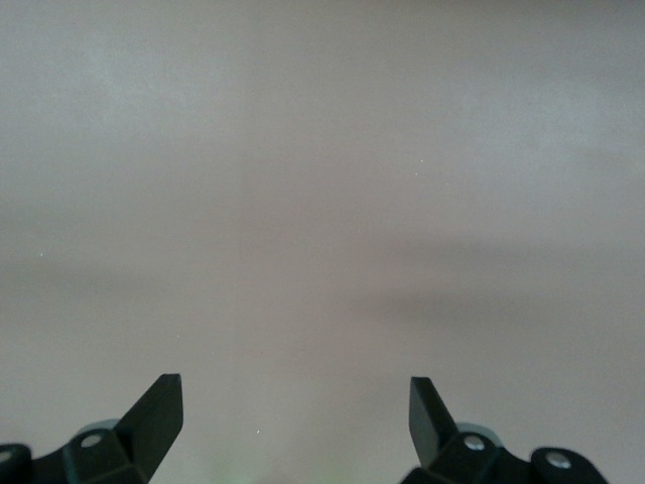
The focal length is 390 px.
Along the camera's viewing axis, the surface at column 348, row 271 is 571 mm out.
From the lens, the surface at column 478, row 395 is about 626 mm away.
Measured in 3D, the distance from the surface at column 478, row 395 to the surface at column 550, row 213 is 307 mm.
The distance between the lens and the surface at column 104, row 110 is 507 mm.
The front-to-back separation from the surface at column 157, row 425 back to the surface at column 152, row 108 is 381 mm.
